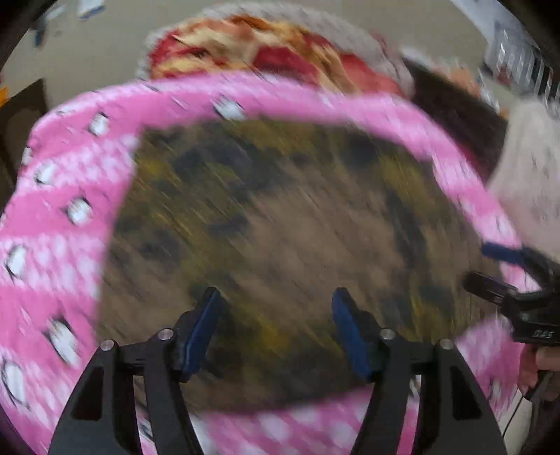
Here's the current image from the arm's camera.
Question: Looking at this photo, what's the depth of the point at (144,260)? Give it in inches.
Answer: 5.5

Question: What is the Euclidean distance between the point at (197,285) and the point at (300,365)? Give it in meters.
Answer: 0.088

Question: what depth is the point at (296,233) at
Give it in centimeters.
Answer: 17.3

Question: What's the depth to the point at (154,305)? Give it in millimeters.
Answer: 129

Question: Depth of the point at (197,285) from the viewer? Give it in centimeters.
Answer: 14.0

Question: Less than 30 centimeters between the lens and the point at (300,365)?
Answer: yes

